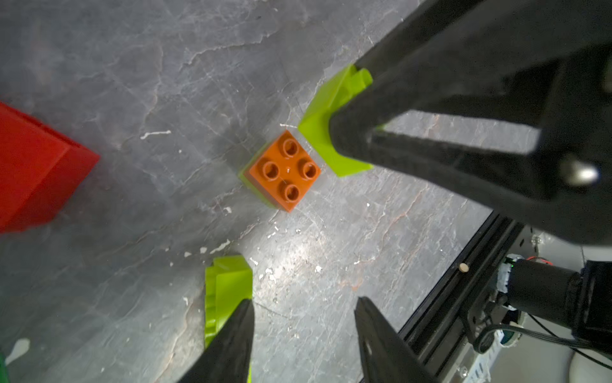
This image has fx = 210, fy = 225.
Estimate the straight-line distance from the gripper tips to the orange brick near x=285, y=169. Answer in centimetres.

Approx. 6.6 cm

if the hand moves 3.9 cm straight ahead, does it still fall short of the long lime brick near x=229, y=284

No

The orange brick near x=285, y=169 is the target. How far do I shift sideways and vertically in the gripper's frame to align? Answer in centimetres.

Left 1.0 cm; up 4.6 cm

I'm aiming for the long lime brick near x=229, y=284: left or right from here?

Left

